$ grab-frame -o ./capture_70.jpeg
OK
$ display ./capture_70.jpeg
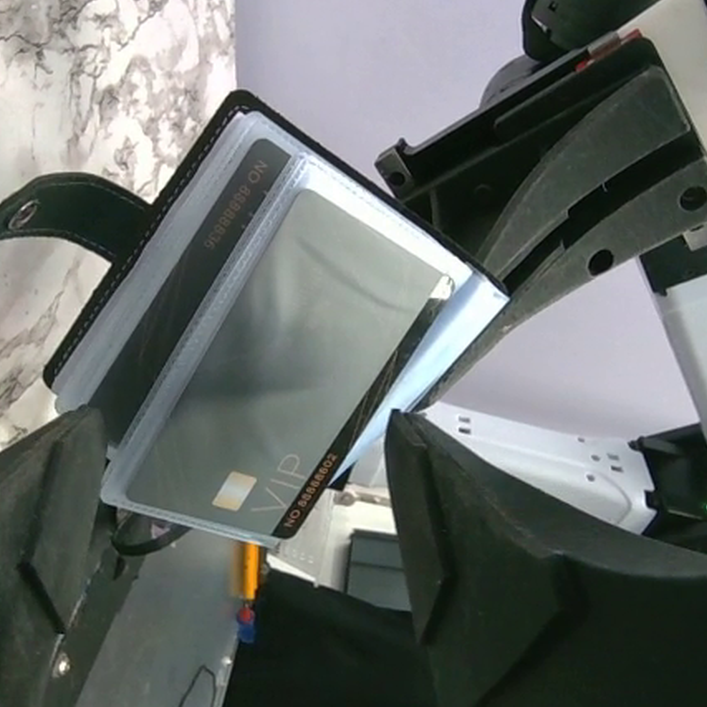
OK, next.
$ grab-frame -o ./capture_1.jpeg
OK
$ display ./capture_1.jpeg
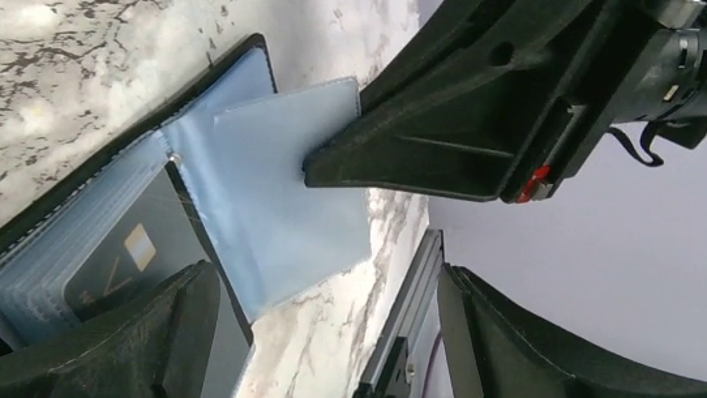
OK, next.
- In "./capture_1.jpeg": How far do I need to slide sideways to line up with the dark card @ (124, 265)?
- left by 0.051 m
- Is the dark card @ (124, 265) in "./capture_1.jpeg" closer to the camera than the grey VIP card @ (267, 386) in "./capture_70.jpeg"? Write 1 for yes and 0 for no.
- 1
